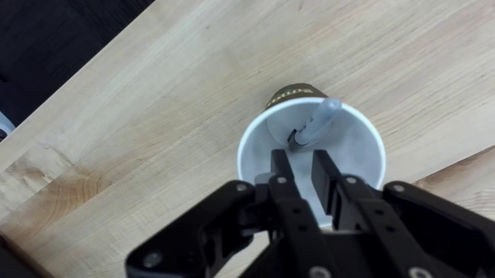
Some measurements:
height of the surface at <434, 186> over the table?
0.0 cm
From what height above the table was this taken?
26.2 cm
